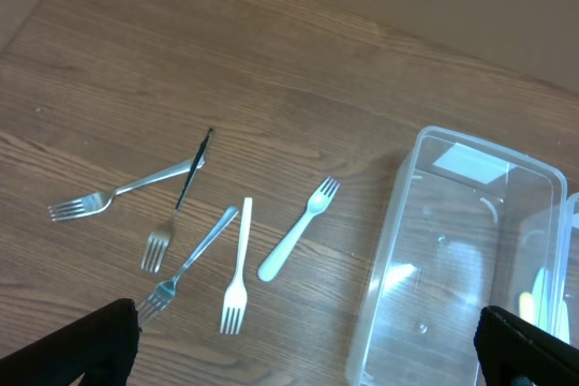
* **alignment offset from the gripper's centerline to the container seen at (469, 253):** Right 21.7 centimetres and down 20.8 centimetres
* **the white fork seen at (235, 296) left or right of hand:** Left
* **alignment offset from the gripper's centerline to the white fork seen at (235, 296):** Left 8.9 centimetres and down 22.6 centimetres
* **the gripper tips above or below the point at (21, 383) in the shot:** Above
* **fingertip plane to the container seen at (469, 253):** 31.7 centimetres
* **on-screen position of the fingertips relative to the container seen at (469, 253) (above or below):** Below
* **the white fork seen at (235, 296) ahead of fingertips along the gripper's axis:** 25.4 centimetres
